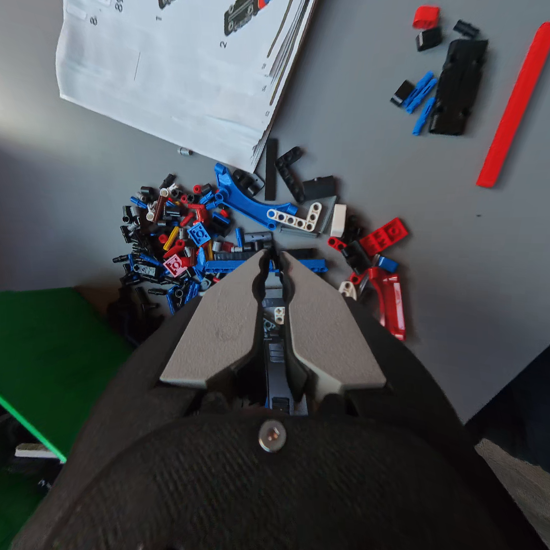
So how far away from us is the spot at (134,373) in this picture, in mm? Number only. 66
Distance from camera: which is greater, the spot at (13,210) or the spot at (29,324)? spot at (13,210)
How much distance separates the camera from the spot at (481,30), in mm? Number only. 158
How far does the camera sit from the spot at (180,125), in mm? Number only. 193
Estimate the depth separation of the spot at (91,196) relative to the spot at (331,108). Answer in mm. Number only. 38
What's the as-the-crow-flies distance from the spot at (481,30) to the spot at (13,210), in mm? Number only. 421
